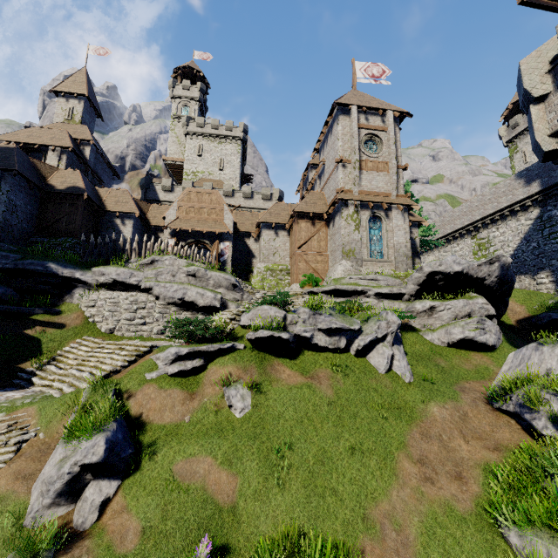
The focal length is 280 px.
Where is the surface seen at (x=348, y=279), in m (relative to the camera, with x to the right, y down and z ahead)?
(5.10, 0.03, 20.55)

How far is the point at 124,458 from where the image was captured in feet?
25.2

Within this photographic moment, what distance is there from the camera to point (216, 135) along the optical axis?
166ft

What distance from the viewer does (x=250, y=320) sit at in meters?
11.6

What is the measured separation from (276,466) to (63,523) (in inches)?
210

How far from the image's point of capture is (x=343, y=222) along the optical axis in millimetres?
22656

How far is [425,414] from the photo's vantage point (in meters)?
10.4

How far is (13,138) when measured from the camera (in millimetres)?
25781

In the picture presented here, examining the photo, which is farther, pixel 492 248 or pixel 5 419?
pixel 492 248

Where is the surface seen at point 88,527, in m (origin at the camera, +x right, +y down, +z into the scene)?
(-4.55, 5.94, 6.66)

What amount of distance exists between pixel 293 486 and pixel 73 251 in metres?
22.3

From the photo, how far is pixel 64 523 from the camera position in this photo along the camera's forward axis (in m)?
6.64

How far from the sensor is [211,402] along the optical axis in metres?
9.91

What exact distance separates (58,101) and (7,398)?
126 ft

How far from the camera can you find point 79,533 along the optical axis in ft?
21.4

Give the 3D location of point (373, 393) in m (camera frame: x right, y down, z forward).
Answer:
(3.79, 4.59, 11.16)

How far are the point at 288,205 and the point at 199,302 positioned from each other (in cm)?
1693

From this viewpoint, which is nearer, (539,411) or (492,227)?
(539,411)

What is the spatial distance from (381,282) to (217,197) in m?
17.7

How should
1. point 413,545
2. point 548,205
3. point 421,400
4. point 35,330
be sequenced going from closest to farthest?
point 413,545 < point 421,400 < point 35,330 < point 548,205

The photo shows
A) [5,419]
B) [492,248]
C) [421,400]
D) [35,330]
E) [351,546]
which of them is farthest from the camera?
[492,248]

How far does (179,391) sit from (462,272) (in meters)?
17.5

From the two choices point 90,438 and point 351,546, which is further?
point 90,438
